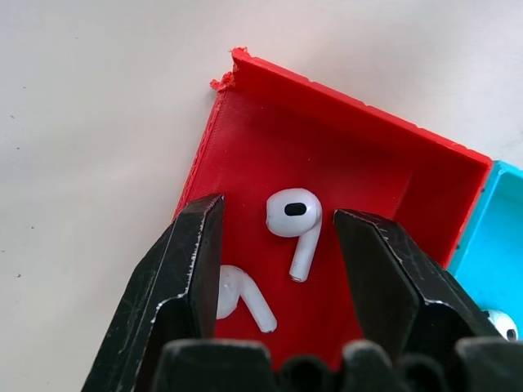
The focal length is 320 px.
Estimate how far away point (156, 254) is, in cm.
6.7
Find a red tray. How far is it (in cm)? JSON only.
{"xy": [282, 131], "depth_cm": 10.5}
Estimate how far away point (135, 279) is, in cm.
6.3
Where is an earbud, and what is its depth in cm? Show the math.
Location: (292, 208)
Edges: (294, 189), (294, 279)
Apparent span = 279 - 189 = 90 px
True span: about 3.1 cm
Depth = focal length * true span / apparent span = 320 * 3.1 / 90 = 11.0 cm
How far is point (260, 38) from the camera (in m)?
0.11
